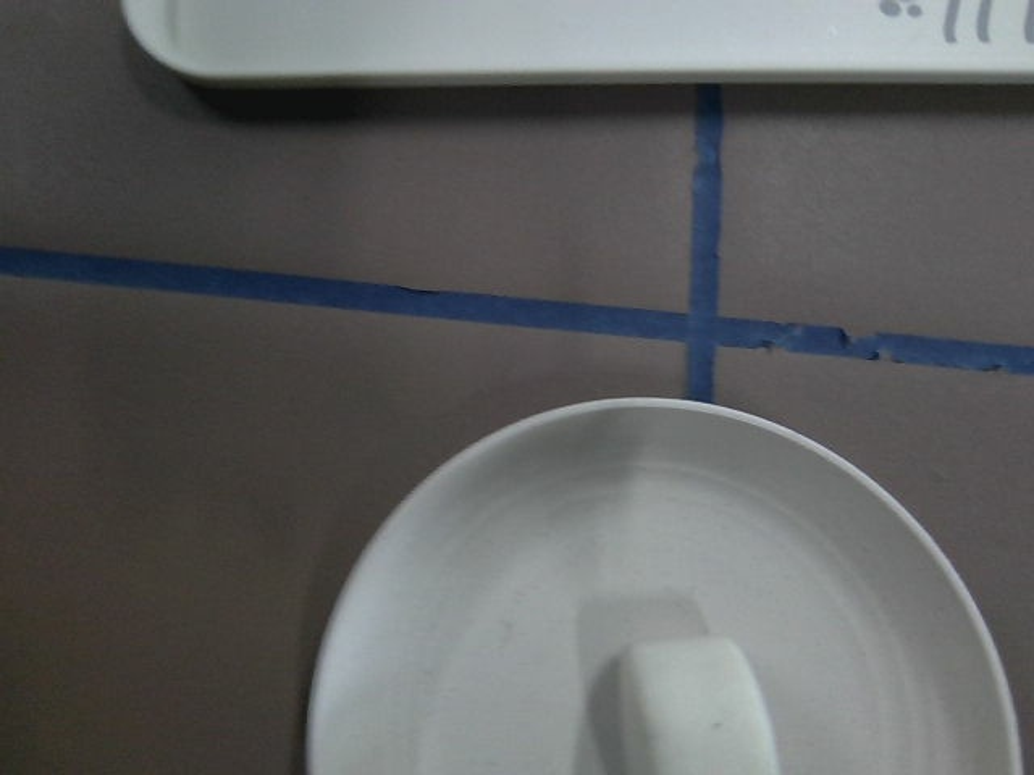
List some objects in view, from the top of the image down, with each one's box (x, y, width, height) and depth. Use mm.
white plastic tray: [123, 0, 911, 86]; 266 mm
white plastic tray: [309, 399, 712, 376]; 236 mm

